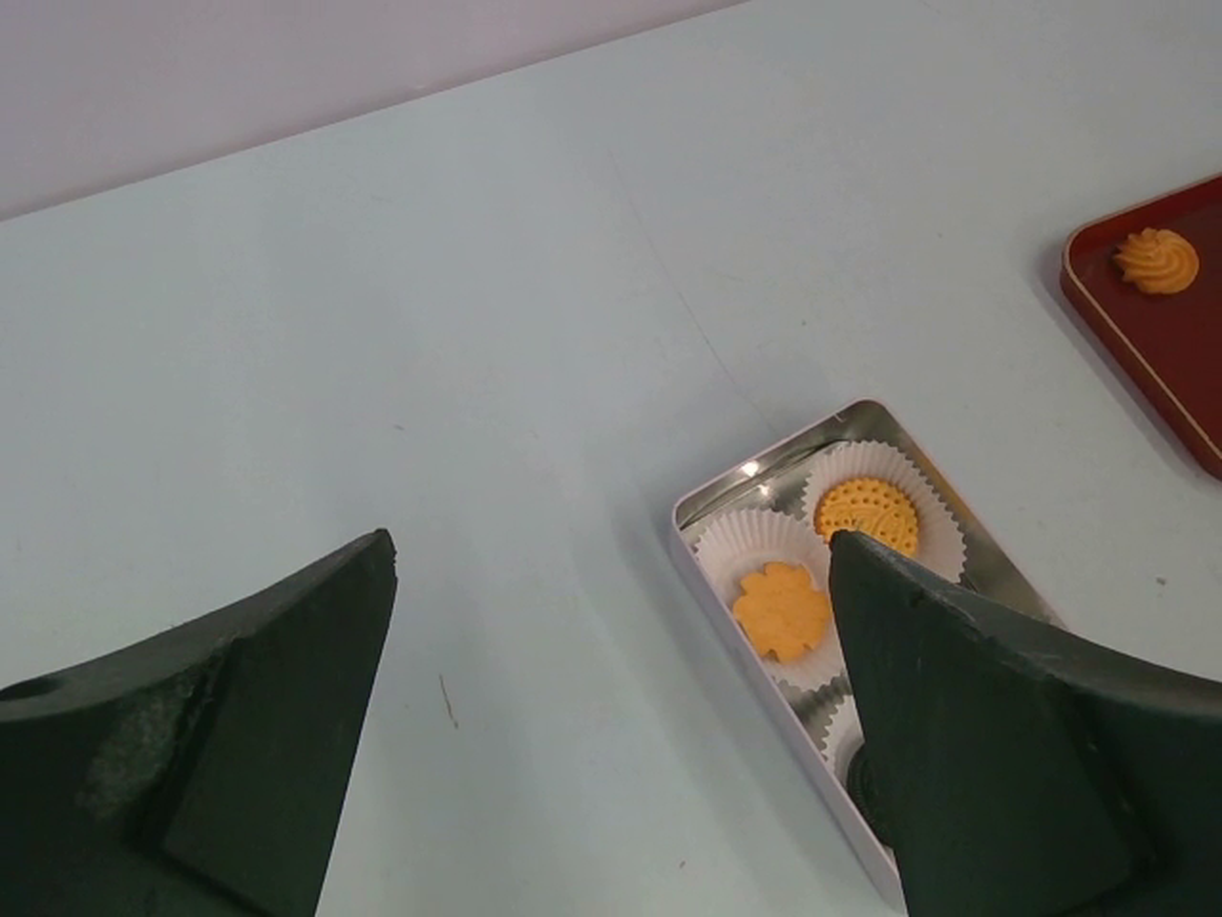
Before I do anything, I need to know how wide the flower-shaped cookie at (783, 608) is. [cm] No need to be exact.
roughly 4 cm

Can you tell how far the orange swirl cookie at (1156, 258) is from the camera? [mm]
Its depth is about 401 mm.

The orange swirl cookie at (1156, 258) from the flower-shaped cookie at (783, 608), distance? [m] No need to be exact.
About 0.29 m, straight-line.

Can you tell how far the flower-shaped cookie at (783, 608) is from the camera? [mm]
Looks like 335 mm.

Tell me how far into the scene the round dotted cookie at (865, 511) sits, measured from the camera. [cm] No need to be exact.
It's roughly 35 cm from the lens.

